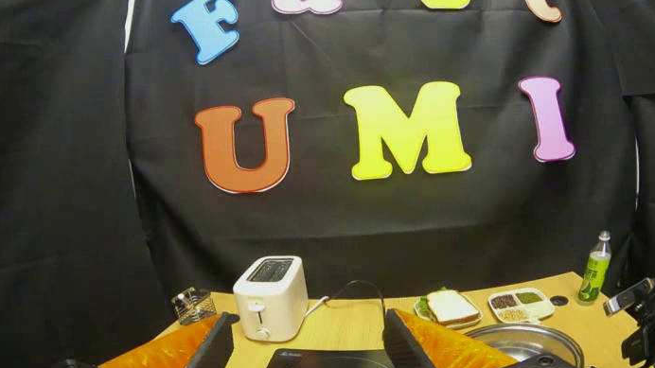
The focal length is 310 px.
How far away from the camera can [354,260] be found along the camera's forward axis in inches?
32.94

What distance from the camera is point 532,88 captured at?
2.408ft

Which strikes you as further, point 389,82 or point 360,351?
point 389,82

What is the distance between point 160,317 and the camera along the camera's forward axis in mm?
844

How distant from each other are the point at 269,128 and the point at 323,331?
0.64m

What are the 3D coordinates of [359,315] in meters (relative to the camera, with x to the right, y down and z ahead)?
(0.083, 0.373, 0.690)

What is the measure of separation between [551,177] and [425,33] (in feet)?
2.09

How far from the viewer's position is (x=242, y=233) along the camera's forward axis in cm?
85.8

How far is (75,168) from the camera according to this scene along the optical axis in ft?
2.16

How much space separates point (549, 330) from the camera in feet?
1.23

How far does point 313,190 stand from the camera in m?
0.85

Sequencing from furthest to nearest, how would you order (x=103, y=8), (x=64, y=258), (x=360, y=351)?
(x=103, y=8)
(x=64, y=258)
(x=360, y=351)

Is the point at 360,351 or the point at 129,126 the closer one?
the point at 360,351

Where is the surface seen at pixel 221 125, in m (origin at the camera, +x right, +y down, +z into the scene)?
(-0.314, -0.201, 0.851)

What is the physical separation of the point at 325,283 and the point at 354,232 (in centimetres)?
19.6

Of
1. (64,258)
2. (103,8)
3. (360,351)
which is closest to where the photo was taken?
(360,351)

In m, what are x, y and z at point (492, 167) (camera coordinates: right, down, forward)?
(0.482, -0.054, 0.788)

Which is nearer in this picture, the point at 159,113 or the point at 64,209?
the point at 64,209

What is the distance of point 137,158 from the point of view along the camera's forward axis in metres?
0.86

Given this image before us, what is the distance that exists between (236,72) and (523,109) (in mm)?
893

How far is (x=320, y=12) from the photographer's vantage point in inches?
32.22

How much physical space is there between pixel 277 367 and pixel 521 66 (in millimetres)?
1100

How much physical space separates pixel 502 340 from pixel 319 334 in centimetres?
39.7
